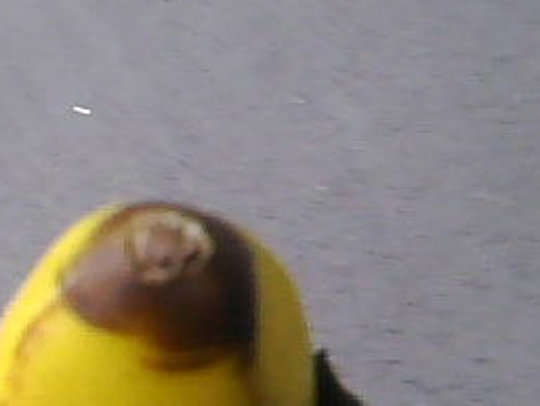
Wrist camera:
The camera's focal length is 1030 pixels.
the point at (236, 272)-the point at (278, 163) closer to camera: The point at (236, 272).
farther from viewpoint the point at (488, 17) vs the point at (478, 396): The point at (488, 17).
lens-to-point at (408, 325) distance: 18.7 in.
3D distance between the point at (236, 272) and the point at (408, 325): 15.6 in.
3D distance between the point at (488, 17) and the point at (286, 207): 6.8 in.
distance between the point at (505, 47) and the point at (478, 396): 9.5 in.
